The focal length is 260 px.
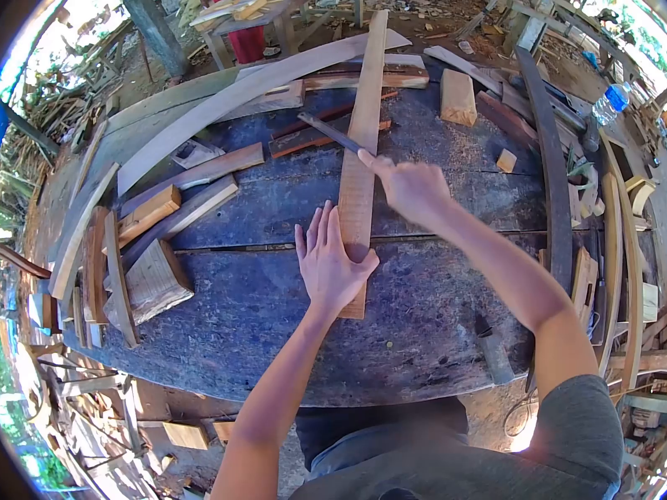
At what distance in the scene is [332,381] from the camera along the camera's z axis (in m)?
0.367

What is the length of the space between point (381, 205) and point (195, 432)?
134.3cm

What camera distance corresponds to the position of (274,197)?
0.439m

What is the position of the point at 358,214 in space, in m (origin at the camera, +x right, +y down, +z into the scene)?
(0.038, -0.055, 0.394)

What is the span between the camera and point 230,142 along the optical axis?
48.4 centimetres

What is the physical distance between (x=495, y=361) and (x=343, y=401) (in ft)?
0.838

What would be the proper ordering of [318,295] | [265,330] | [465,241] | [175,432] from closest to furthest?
[465,241], [318,295], [265,330], [175,432]

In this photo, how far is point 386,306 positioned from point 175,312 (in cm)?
38.1

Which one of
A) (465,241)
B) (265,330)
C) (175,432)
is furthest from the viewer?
(175,432)

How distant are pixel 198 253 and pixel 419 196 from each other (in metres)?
0.386

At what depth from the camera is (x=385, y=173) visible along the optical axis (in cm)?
36.0

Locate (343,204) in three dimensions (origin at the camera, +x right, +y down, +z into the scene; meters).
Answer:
(0.015, -0.072, 0.399)

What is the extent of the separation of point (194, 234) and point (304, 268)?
23.2 centimetres

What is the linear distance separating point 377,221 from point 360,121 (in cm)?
18.4

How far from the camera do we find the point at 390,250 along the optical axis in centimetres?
40.2

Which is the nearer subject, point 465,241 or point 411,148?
point 465,241

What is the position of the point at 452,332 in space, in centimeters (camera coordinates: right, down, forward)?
(18.9, 13.4, 36.6)

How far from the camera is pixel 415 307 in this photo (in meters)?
0.379

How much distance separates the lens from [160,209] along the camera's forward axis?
16.08 inches

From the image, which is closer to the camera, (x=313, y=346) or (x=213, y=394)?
(x=313, y=346)

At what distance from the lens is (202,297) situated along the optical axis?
0.408 metres

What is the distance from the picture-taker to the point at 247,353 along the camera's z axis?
385mm

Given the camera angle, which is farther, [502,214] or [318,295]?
[502,214]
